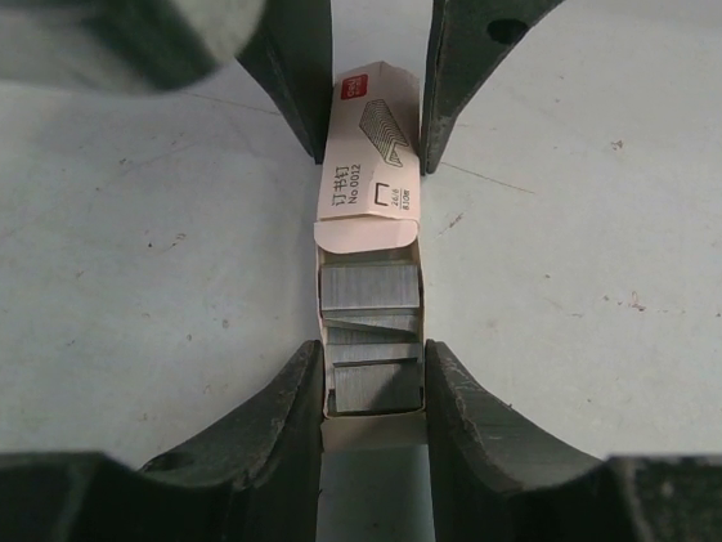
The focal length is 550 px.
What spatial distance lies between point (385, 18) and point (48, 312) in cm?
15.7

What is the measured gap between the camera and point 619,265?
16.5 cm

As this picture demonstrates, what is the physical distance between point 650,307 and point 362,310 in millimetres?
85

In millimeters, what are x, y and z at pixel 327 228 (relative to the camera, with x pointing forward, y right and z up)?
(152, -9, 12)

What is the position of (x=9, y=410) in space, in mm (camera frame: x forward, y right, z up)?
(153, -96, -38)

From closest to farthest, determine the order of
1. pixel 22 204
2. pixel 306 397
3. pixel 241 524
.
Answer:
pixel 241 524
pixel 306 397
pixel 22 204

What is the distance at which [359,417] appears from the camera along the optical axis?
13.9 centimetres

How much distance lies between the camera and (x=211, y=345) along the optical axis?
15.9cm

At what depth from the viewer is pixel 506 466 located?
0.219 feet

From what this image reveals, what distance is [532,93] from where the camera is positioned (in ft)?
0.640

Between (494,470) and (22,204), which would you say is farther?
(22,204)

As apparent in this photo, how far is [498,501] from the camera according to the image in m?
0.050

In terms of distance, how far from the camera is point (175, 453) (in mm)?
78

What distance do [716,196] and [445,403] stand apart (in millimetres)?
133

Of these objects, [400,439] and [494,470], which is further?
[400,439]

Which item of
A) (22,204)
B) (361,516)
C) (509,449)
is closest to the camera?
(509,449)

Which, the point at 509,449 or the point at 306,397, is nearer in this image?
the point at 509,449

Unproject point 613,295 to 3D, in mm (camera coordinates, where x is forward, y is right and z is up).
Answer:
(160, 75, -7)

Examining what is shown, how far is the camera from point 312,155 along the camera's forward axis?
0.555 feet

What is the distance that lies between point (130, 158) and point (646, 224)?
0.557 ft

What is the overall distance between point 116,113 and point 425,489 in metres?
0.162

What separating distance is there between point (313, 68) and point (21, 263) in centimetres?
10.8

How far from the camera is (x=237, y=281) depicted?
0.168 metres
